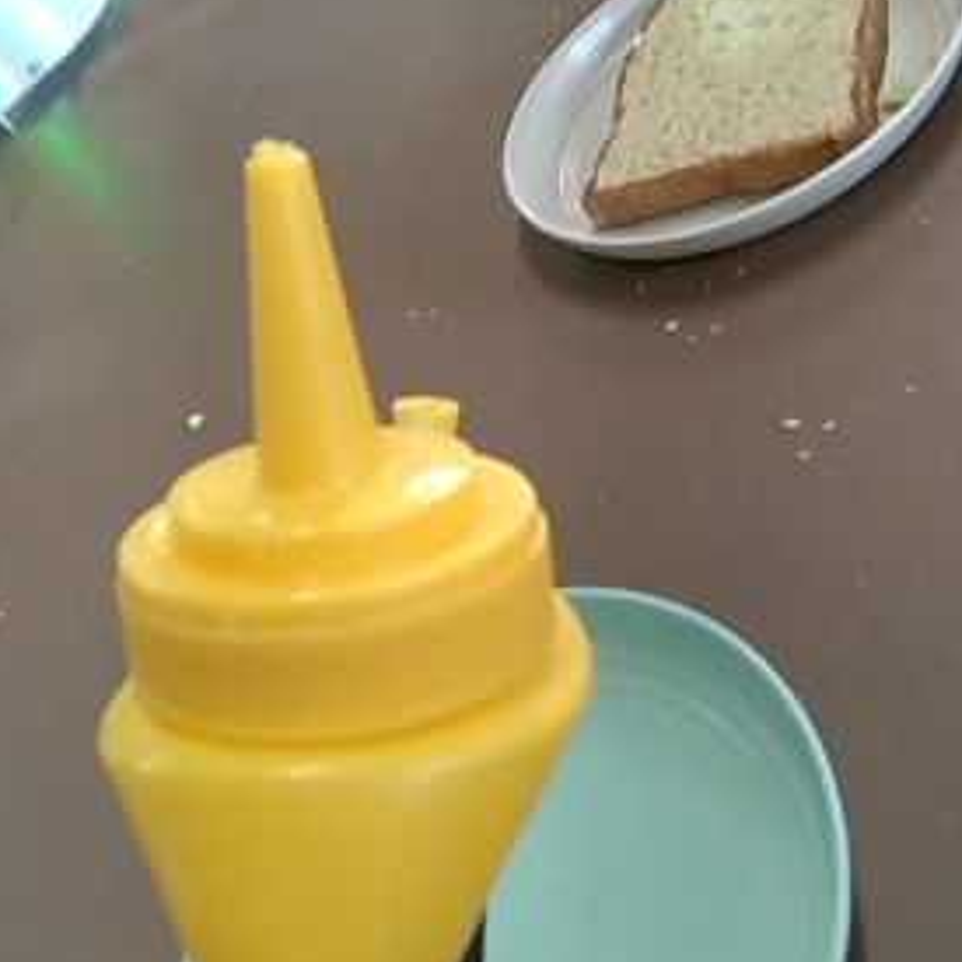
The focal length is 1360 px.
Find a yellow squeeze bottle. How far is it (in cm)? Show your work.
Pixel: (341, 718)
Edges: (129, 679), (529, 806)
Size in pixels = √((529 − 129)² + (806 − 679)²) = 420 px
Actual size ≈ 3.6 cm
Depth = focal length × actual size ÷ size in pixels = 1360 × 3.6 ÷ 420 = 11.7 cm
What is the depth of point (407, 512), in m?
0.112
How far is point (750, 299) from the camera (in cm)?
48.5
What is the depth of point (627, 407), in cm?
48.3
